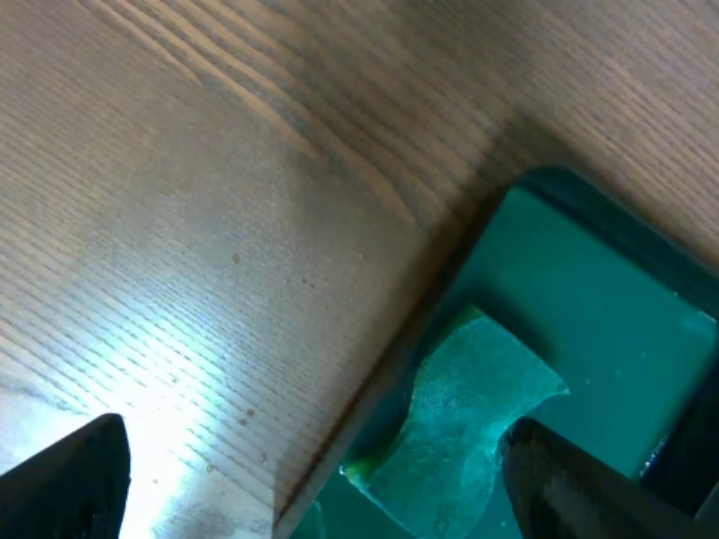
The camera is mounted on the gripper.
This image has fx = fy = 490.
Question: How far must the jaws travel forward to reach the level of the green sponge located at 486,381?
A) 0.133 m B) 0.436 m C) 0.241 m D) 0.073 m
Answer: A) 0.133 m

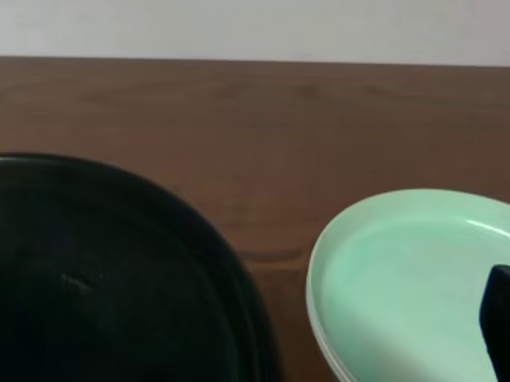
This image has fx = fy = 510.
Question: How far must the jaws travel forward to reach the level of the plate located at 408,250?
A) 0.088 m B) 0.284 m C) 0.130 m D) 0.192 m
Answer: D) 0.192 m

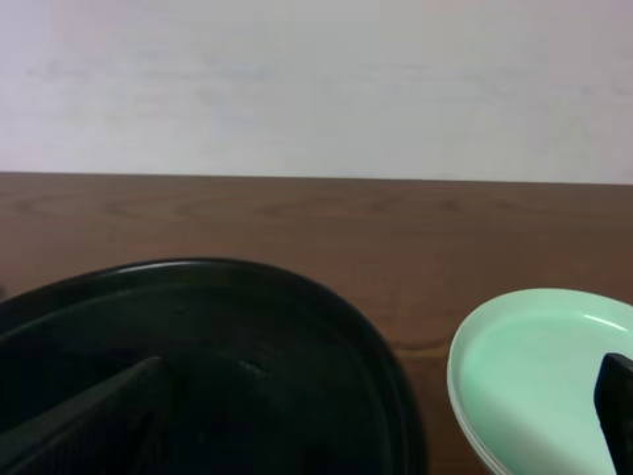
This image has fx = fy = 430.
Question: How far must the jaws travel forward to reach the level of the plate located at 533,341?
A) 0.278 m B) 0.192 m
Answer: B) 0.192 m

